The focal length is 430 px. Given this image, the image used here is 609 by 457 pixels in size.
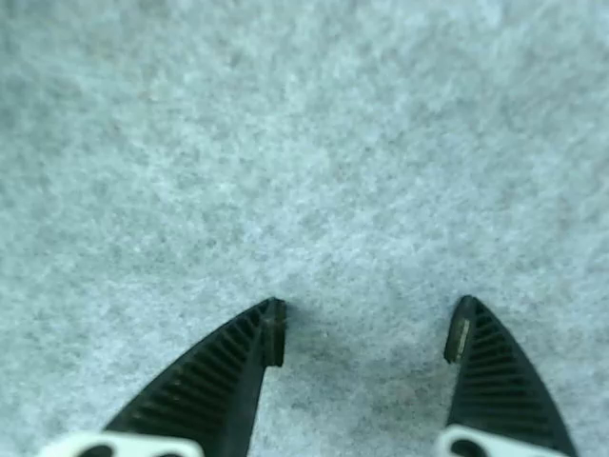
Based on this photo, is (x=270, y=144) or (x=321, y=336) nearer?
(x=270, y=144)

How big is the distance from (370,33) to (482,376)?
2.91 inches

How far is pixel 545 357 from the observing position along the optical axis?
0.122m

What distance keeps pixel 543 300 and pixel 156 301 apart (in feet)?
0.337

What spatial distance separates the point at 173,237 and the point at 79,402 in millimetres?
69

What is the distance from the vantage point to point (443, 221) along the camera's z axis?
10.4cm

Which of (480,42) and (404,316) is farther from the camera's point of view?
(404,316)

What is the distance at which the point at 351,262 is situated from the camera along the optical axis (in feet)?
0.358

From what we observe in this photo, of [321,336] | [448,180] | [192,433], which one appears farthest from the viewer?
[321,336]

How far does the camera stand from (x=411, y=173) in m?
0.098

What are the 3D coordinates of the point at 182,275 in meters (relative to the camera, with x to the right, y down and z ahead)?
(-0.034, 0.012, 0.111)

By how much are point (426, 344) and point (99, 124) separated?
0.327 feet

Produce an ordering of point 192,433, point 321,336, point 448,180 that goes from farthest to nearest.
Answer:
point 321,336, point 448,180, point 192,433

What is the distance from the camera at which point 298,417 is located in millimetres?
134

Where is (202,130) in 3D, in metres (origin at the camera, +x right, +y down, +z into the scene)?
(-0.025, -0.022, 0.095)

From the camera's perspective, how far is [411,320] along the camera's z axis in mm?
117

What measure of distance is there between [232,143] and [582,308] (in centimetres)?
10.0

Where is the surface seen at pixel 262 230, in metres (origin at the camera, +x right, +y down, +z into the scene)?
(-0.013, 0.000, 0.105)

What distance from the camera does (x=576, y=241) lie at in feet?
0.347

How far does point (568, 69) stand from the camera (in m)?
0.088

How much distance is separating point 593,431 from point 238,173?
137mm

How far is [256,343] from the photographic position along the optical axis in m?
0.097

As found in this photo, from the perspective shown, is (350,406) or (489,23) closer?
(489,23)
